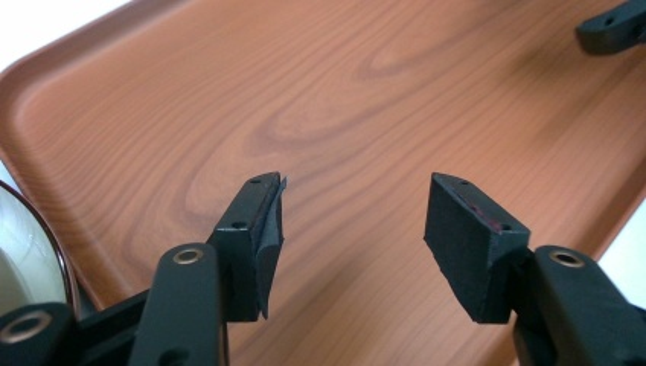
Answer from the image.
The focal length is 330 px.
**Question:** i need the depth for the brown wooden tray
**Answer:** 6.7 in

